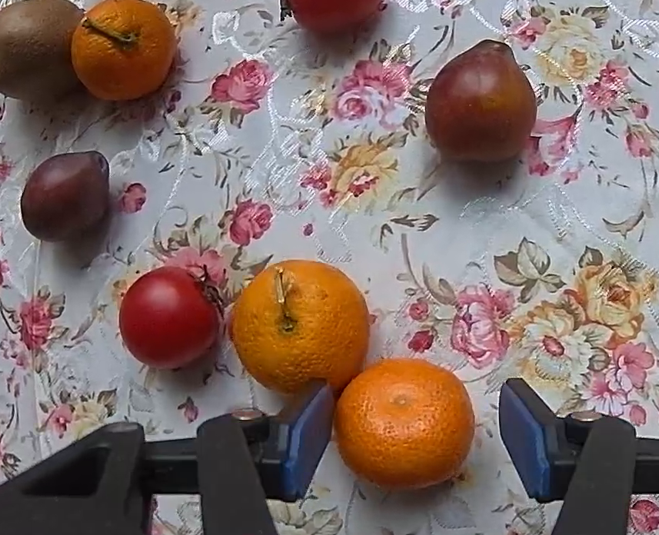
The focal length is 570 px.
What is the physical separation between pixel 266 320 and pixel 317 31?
10.8 centimetres

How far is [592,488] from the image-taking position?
0.067 metres

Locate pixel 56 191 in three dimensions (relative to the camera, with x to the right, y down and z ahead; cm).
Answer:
(-10.2, -2.7, 19.5)

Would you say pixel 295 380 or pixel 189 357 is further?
pixel 189 357

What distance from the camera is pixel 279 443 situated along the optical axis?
10.0 cm

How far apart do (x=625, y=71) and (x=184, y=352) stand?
0.597ft

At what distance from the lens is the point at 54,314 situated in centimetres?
22.0

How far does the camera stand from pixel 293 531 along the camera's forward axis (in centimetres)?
18.5

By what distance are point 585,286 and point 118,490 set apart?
15.2 centimetres

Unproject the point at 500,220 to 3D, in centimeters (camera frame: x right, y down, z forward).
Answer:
(5.6, -1.6, 18.2)

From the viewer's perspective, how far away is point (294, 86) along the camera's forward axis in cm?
20.8

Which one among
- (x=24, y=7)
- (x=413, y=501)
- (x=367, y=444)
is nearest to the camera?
(x=367, y=444)

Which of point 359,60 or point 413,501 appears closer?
point 413,501

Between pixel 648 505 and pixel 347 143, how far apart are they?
0.163 meters

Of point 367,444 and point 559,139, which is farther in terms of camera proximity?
point 559,139

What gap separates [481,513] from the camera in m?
0.171

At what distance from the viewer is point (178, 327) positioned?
18.0 cm

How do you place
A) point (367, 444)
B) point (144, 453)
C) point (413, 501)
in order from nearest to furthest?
point (144, 453) < point (367, 444) < point (413, 501)

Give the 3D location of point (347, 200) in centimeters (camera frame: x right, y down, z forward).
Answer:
(0.6, -2.3, 19.6)

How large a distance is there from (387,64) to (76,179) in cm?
12.2

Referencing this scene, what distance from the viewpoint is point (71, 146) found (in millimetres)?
231

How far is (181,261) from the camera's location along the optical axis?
0.208 metres

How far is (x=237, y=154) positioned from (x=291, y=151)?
0.021 m
